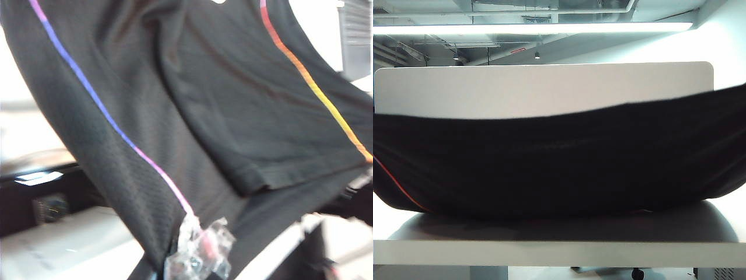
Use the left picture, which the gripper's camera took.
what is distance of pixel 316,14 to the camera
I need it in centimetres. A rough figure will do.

About 54 centimetres.

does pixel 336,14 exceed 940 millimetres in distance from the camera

No

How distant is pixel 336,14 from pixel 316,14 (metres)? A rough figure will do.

Around 0.13 metres, point to point.

